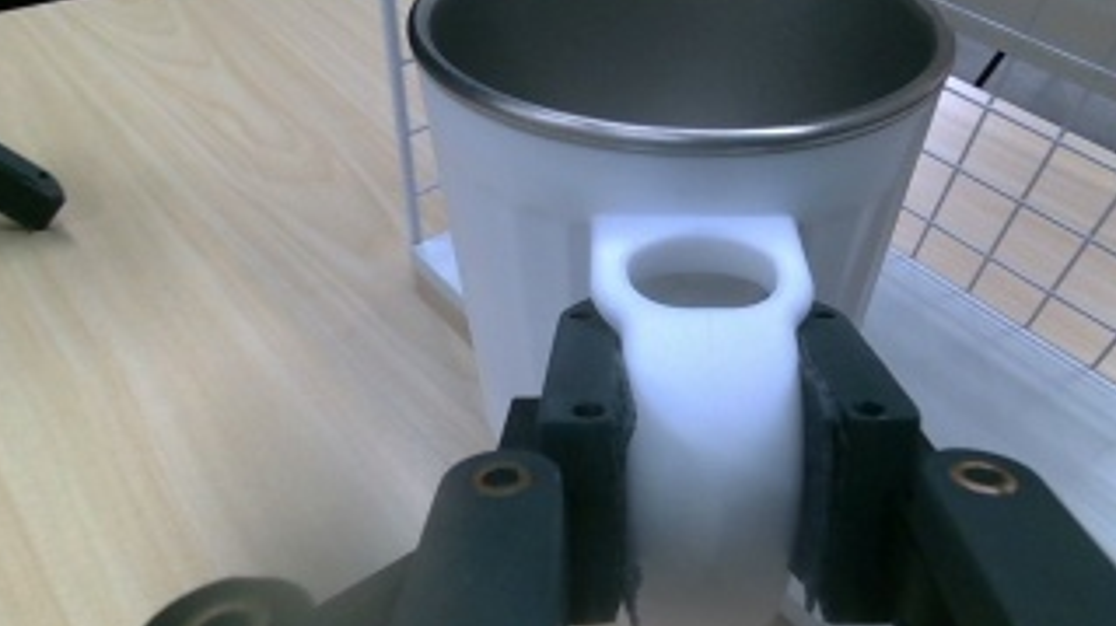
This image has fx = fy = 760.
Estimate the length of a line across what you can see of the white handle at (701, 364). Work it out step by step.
Real span ≈ 4.9 cm
Edges: (701, 218), (701, 624)
Span in pixels = 624 - 218 = 406 px
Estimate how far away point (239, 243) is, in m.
0.31
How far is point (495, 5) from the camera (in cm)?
16.4
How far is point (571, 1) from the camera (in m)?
0.18
